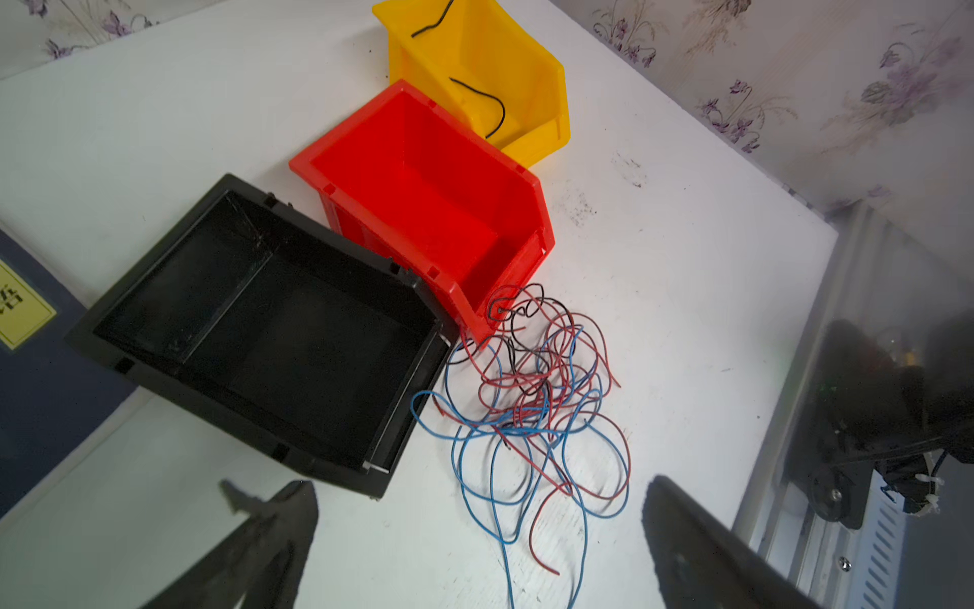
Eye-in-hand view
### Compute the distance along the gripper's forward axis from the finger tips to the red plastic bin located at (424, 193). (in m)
0.28m.

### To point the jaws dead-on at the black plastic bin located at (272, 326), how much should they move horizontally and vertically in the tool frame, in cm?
Left 16cm; down 5cm.

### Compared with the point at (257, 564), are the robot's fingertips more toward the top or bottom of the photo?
Top.

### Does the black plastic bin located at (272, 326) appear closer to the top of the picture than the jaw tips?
Yes.

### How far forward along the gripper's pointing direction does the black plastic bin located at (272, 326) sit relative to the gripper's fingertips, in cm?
16cm.

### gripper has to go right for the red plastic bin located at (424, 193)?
No.

